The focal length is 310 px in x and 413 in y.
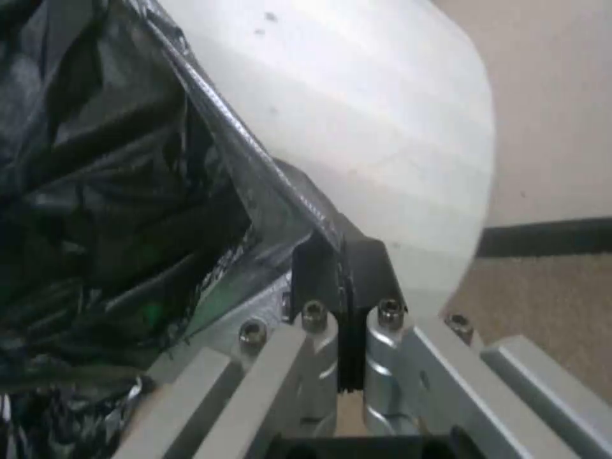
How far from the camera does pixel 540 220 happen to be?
1.557 ft

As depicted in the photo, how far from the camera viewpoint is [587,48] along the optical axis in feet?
1.08

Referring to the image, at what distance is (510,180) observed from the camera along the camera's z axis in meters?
0.45

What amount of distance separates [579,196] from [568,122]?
102mm

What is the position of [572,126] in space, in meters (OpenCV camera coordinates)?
(0.329, -0.096, 0.380)

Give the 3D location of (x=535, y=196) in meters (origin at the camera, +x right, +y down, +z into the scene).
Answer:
(0.338, -0.037, 0.454)

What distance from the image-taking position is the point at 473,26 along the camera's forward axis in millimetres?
351

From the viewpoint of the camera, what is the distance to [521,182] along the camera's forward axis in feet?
1.47

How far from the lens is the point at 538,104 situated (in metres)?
0.38

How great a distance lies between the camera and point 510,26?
1.107 feet

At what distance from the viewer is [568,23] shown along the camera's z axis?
0.32 m

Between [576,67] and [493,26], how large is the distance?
98mm

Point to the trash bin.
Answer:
(382,127)
